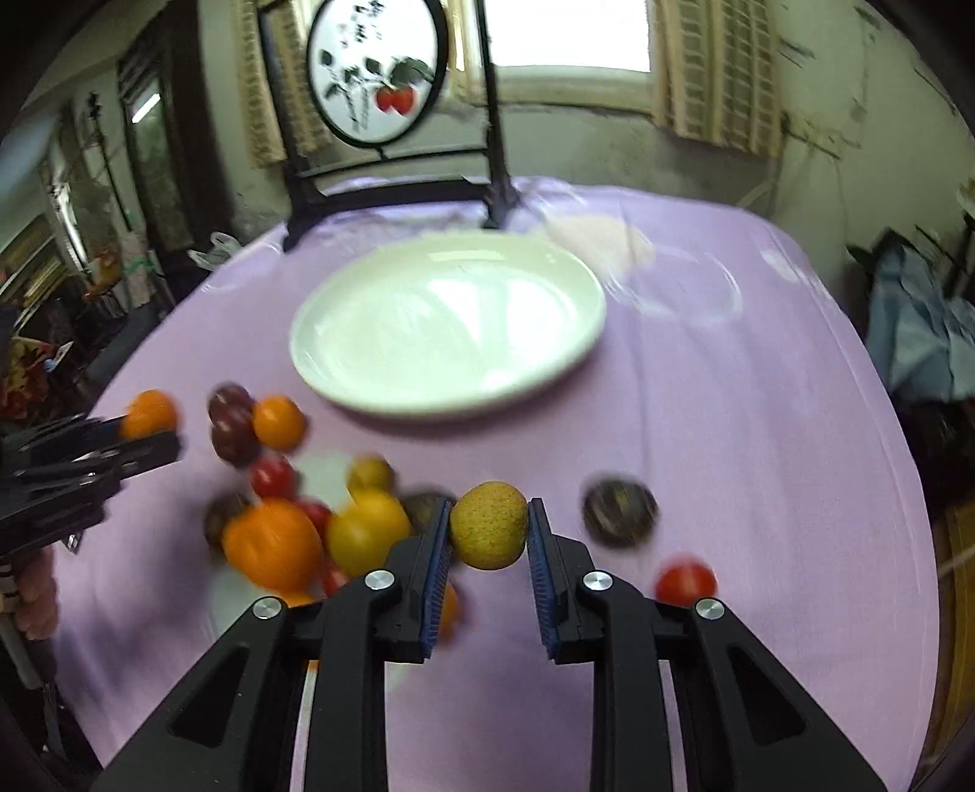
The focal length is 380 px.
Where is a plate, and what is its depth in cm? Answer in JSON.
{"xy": [448, 323], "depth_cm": 30.8}
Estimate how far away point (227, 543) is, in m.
0.17
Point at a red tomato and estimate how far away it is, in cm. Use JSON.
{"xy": [686, 582], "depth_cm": 14.1}
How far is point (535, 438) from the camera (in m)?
0.23
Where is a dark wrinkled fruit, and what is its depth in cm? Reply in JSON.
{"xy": [620, 510], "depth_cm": 17.5}
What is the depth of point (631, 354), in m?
0.27
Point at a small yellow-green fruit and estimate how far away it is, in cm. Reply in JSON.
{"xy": [489, 533], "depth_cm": 9.9}
